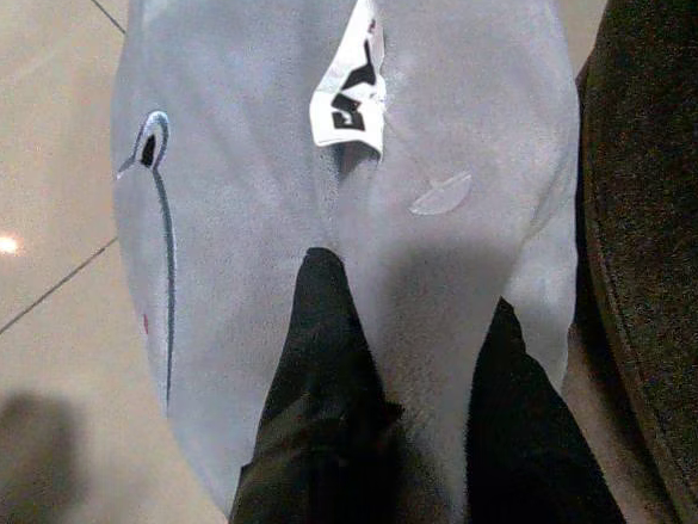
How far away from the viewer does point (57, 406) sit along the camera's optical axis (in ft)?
1.510

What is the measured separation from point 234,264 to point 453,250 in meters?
0.060

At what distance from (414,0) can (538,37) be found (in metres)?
0.028

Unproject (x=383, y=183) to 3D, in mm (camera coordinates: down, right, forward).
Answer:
(-13, 6, 81)

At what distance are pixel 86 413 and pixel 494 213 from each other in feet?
1.598

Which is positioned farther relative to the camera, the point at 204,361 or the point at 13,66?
the point at 13,66

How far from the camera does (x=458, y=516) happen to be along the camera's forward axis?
0.056 m

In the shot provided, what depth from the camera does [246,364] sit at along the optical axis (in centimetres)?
11.1

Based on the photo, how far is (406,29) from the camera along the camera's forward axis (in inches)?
3.64

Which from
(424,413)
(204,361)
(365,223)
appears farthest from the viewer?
(204,361)

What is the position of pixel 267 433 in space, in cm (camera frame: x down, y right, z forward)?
(2.2, -1.0, 6.2)

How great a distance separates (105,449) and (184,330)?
40.9cm

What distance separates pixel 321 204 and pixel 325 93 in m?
0.023

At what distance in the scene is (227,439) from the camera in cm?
11.5

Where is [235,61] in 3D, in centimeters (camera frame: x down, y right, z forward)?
(-5.0, -2.8, 12.1)

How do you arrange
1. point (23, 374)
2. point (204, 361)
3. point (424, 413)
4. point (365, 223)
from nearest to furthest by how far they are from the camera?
point (424, 413) < point (365, 223) < point (204, 361) < point (23, 374)

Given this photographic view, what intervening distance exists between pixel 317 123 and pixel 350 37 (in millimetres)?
18

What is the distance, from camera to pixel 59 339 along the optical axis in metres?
0.471

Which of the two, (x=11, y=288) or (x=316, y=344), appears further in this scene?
(x=11, y=288)

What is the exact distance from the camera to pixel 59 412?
0.459 m

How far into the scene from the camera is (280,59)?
0.372ft

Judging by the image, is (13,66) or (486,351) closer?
(486,351)

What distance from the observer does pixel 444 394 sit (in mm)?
61
